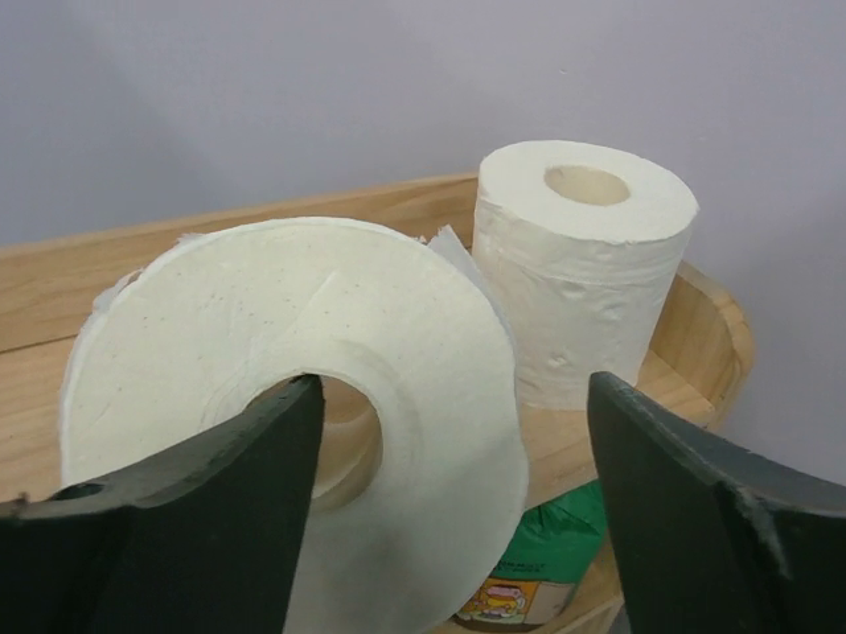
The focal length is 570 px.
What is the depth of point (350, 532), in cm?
14.7
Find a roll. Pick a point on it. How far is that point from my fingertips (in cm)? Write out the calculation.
Where the fingertips would meet: pixel (456, 384), depth ≈ 14.9 cm
Roll: pixel (586, 211), depth ≈ 24.4 cm
Ahead = object depth - fingertip depth = 24.4 - 14.9 = 9.5 cm
Right of the fingertips ≈ 5.5 cm
Down from the fingertips ≈ -6.3 cm
Straight-line distance = √(ahead² + right² + down²) = √(9.5² + 5.5² + (-6.3)²) = 12.7 cm
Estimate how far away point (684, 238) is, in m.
0.245
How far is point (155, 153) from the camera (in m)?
0.534
